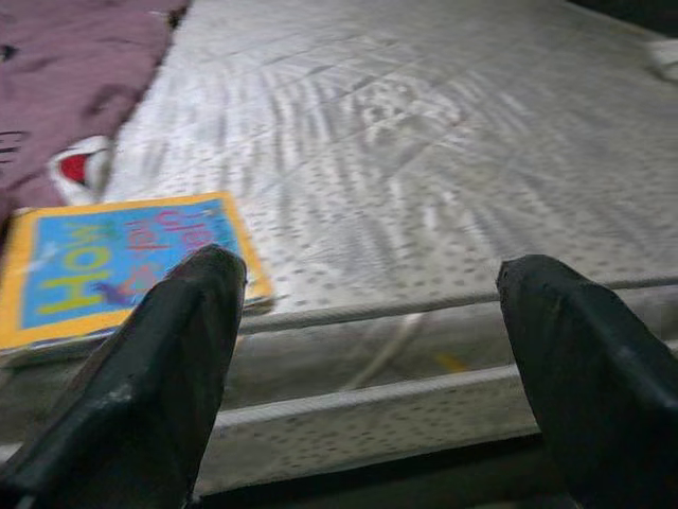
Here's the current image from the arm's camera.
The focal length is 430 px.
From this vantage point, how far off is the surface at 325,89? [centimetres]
Maybe 71.8 centimetres.
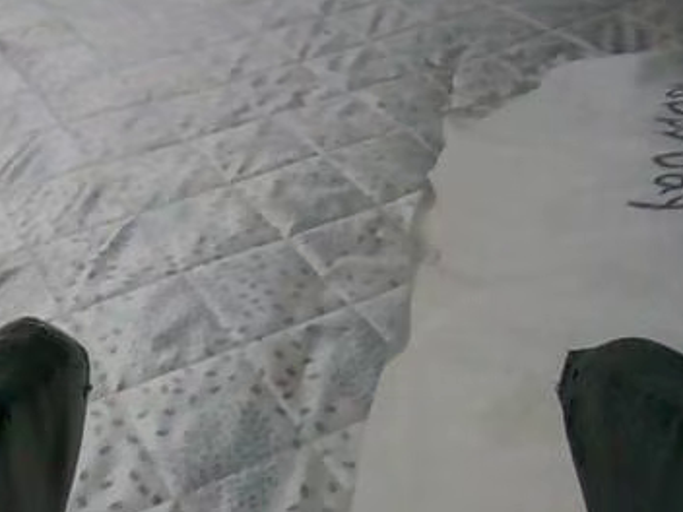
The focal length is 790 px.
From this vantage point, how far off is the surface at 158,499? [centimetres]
Maybe 47.0 centimetres.
